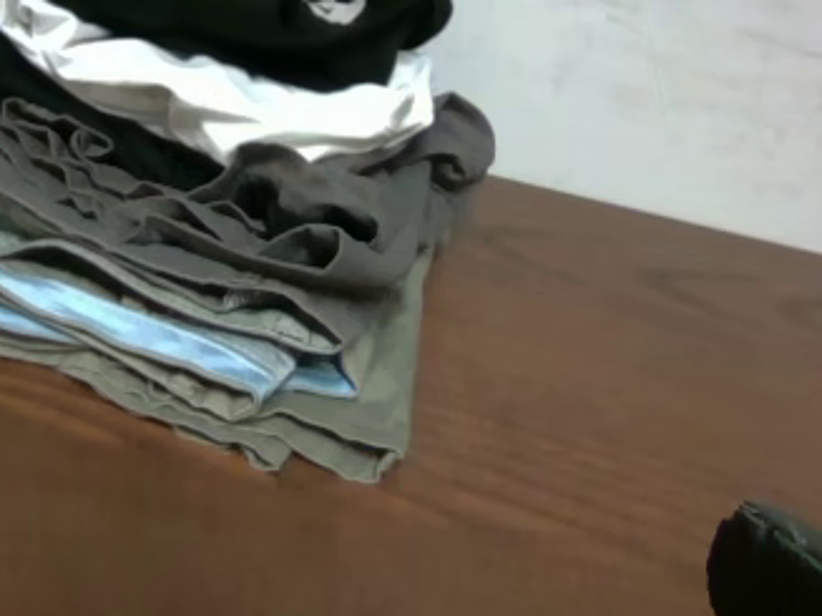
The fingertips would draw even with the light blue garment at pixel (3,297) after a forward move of 216 mm.
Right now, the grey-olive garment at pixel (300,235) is 233 mm from the gripper tips.
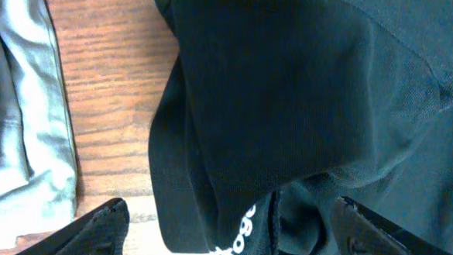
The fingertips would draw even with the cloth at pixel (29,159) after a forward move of 62 mm.
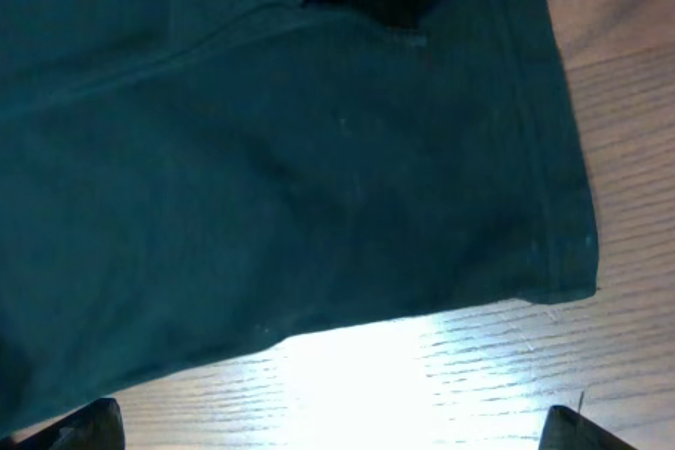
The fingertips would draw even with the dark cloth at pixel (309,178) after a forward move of 140 mm.
